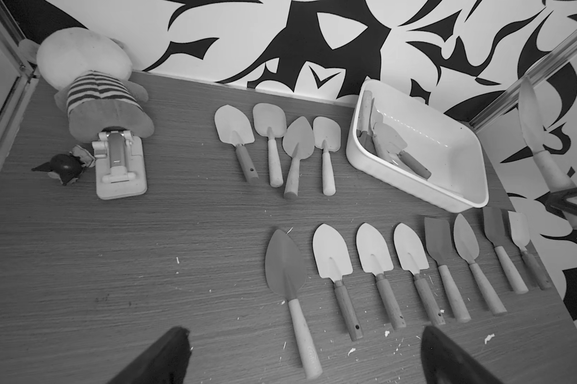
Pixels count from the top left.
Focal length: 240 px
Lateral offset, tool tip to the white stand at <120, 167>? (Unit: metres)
left by 0.281 m
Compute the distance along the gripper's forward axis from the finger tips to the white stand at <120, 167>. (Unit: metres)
0.301 m
